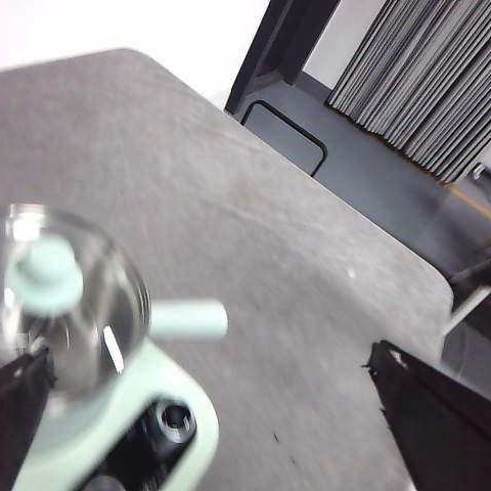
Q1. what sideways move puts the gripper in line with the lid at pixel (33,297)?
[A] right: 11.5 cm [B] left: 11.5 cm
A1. B

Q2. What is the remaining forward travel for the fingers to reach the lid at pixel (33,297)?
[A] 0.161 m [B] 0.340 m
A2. A

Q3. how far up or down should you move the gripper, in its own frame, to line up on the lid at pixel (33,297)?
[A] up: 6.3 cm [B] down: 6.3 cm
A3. B

